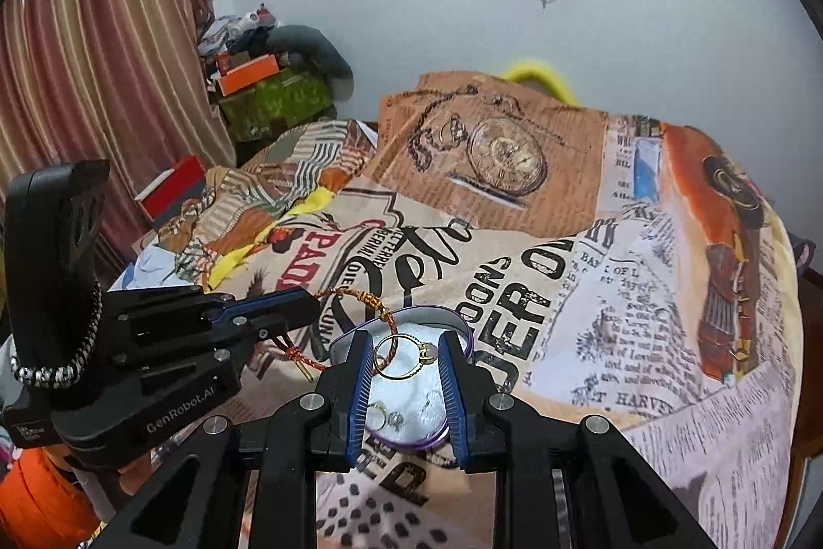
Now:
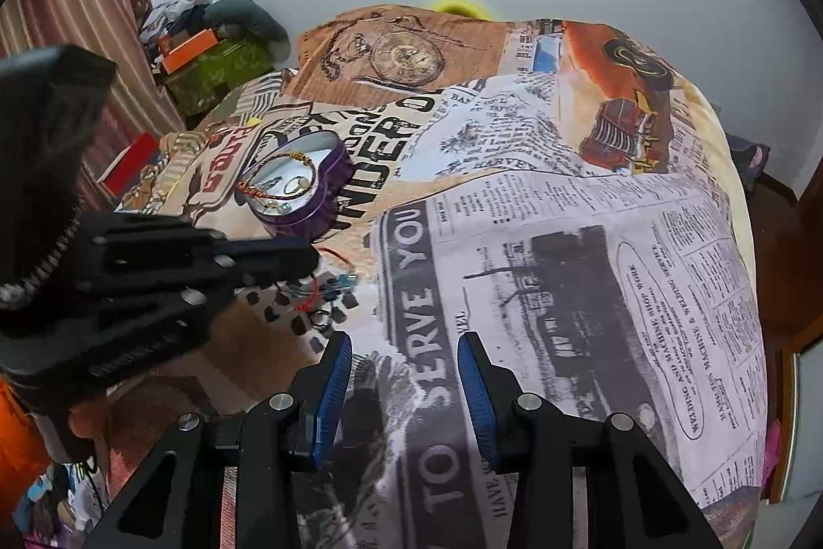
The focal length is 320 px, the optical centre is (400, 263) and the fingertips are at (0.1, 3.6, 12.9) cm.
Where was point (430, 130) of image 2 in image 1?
[563, 314]
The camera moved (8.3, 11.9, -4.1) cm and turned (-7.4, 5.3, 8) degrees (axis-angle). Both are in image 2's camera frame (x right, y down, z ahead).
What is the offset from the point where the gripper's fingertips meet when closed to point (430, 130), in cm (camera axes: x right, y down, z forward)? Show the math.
In image 1: (563, 314)
Lens distortion: too large to triangulate
Estimated depth ≈ 28.3 cm
Right of the camera ≈ 2.8 cm
Down from the camera ≈ -12.5 cm
From the fingertips = (right, down, depth) - fingertips = (2.8, -12.5, 28.3) - (0.1, 3.6, 12.9) = (2.7, -16.1, 15.4) cm
Would the fingertips close on that exact spot? no
